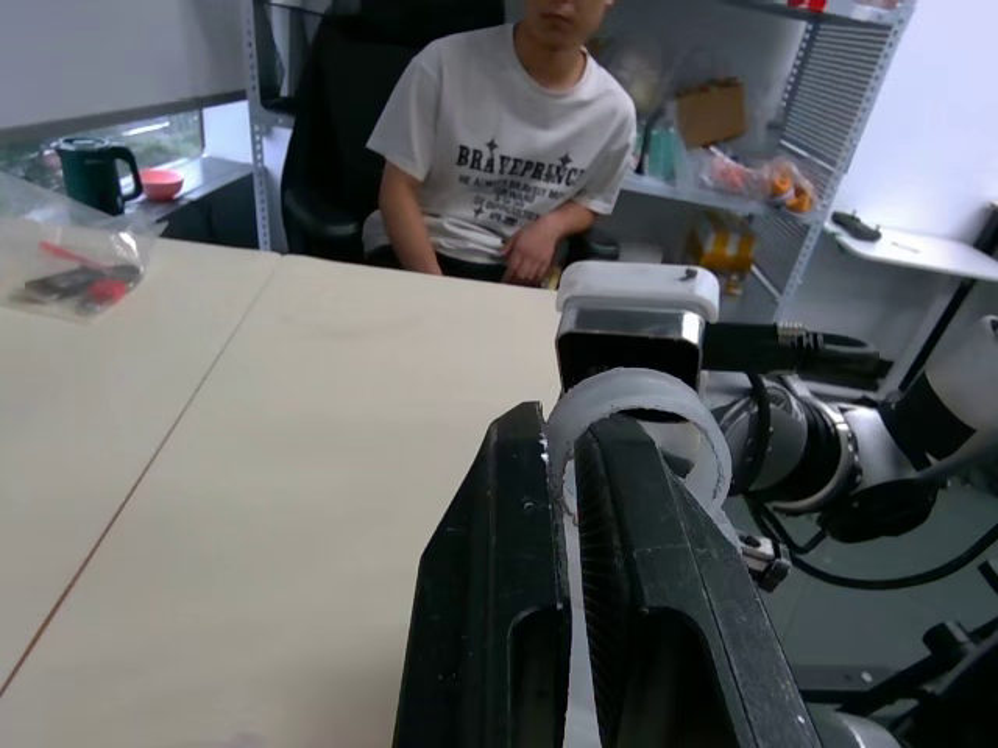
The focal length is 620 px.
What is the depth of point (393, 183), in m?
1.085
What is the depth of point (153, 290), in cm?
57.0
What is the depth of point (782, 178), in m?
1.584
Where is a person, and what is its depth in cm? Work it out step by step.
Location: (516, 139)
Edge pixels: (368, 143), (633, 143)
Size in pixels = 633 - 368 = 265 px
True size ≈ 49.1 cm
Distance from the camera = focal length · true size / size in pixels = 620 · 49.1 / 265 = 114.9 cm
